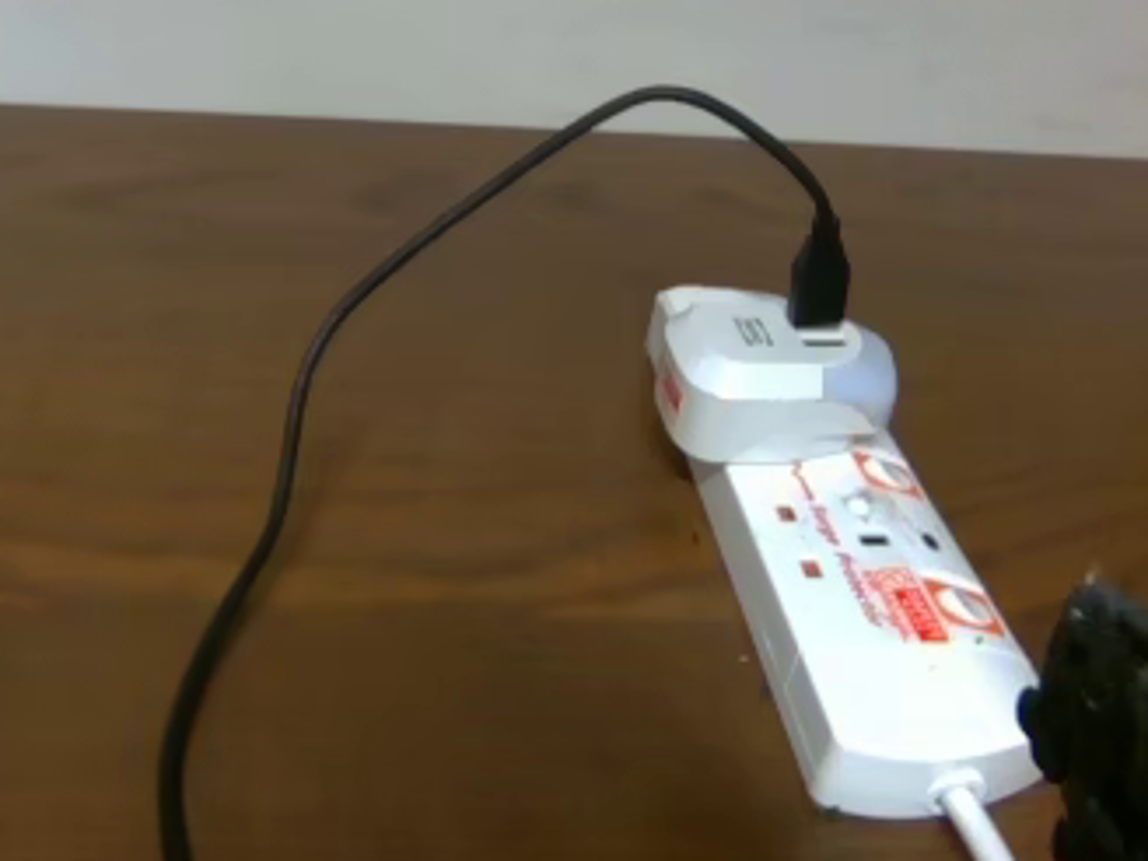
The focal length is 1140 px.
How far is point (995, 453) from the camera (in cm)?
39.9
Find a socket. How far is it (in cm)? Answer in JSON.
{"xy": [852, 621], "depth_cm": 28.9}
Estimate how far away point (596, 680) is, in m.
0.30
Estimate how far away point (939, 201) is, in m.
0.58
